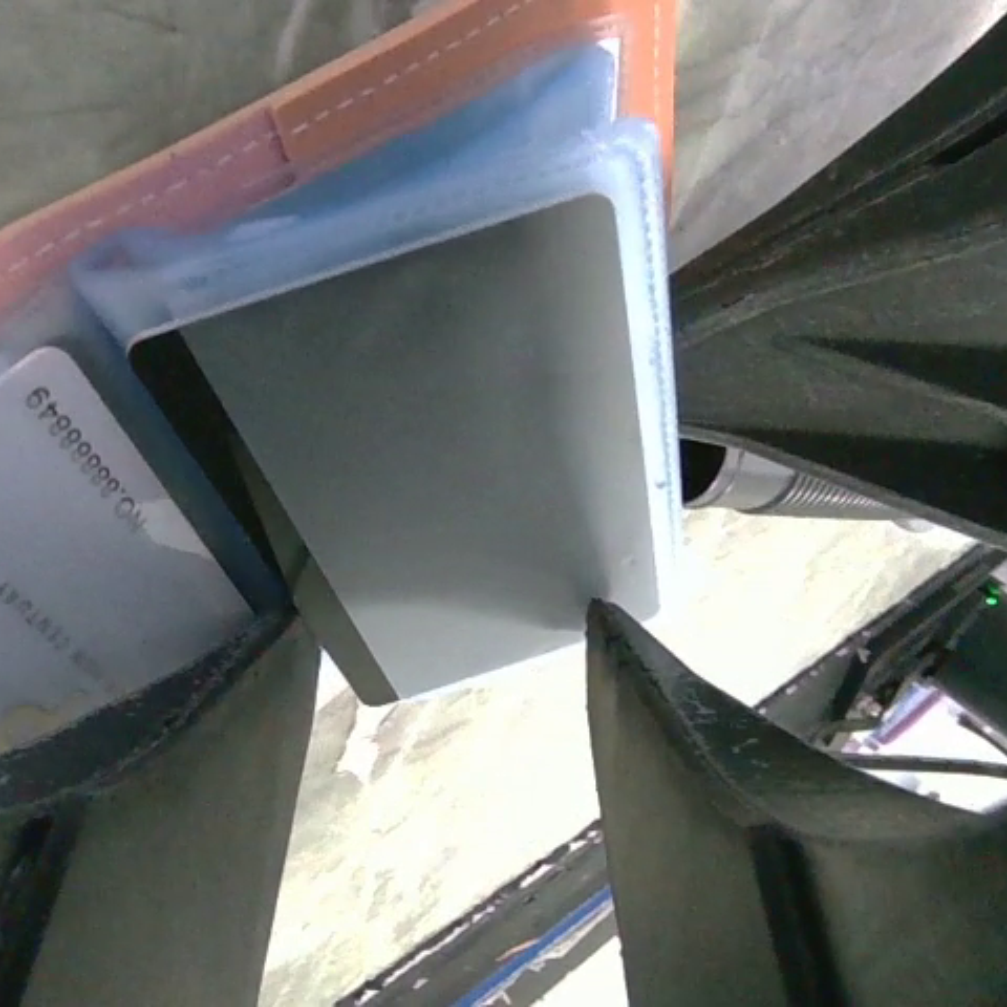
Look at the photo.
[request] Which way along the image's horizontal axis does the pale printed credit card @ (x=1, y=588) need to go to meet the grey credit card @ (x=422, y=382)? Reply with left or right.
[reply] right
[request] So the gripper opens to 0.12m. Is the grey credit card @ (x=422, y=382) narrow enough for it? (Y/N)
[reply] Y
[request] Picture-wise, is the grey credit card @ (x=422, y=382) up or down from the pale printed credit card @ (x=1, y=588)?
[reply] up
